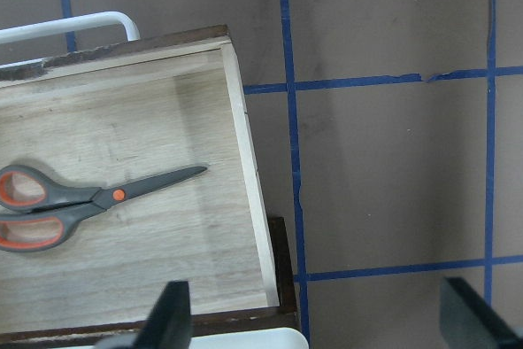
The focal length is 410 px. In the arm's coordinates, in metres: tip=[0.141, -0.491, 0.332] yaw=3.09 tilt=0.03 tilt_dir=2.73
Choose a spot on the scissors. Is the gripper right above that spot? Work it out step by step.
Scissors: pixel (52, 209)
Where the gripper would land: (284, 156)
Offset right in the image: about -0.211 m
Offset up in the image: about -0.025 m
Image right, in the arm's axes = (cos(yaw), sin(yaw)) = (cos(3.09), sin(3.09)) = (-0.999, 0.052)
Image up, in the arm's axes = (-sin(yaw), cos(yaw)) = (-0.052, -0.999)
Move = offset right * image right + offset up * image up = -0.211 * (-0.999, 0.052) + (-0.025) * (-0.052, -0.999) = (0.212, 0.014) m
Target = tip + move = (0.141, -0.491) + (0.212, 0.014) = (0.353, -0.477) m
Length of the move = sqrt(0.212^2 + 0.014^2) = 0.212 m
Lined up (within 0.02 m)? 0.212 >= 0.02, so no
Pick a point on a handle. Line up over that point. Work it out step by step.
Handle: pixel (41, 231)
Where the gripper would land: (284, 156)
Offset right in the image: about -0.225 m
Offset up in the image: about -0.047 m
Image right, in the arm's axes = (cos(yaw), sin(yaw)) = (cos(3.09), sin(3.09)) = (-0.999, 0.052)
Image up, in the arm's axes = (-sin(yaw), cos(yaw)) = (-0.052, -0.999)
Move = offset right * image right + offset up * image up = -0.225 * (-0.999, 0.052) + (-0.047) * (-0.052, -0.999) = (0.227, 0.035) m
Target = tip + move = (0.141, -0.491) + (0.227, 0.035) = (0.368, -0.456) m
Length of the move = sqrt(0.227^2 + 0.035^2) = 0.230 m
Lined up already (within 0.02 m)? 0.230 >= 0.02, so no
